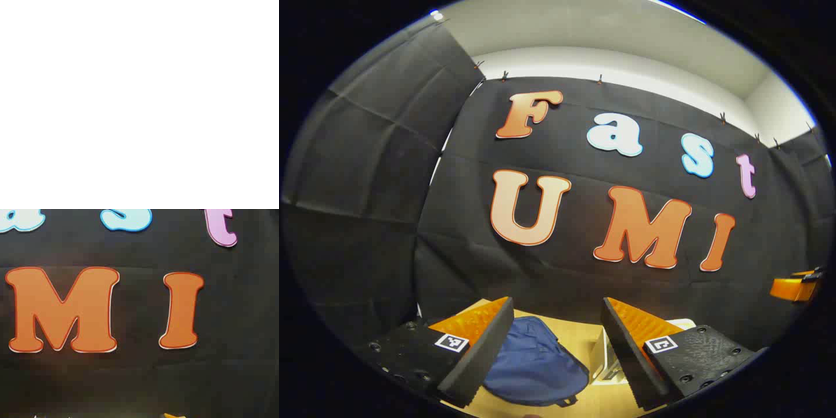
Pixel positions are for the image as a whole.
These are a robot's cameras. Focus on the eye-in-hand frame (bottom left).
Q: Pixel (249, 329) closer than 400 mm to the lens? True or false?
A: False.
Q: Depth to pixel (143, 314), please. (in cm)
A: 75.1 cm.
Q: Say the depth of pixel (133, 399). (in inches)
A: 30.1 in.
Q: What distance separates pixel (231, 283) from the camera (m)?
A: 0.873 m.
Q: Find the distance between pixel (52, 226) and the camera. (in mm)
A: 643 mm.
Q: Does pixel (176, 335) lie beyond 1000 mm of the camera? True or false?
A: False.
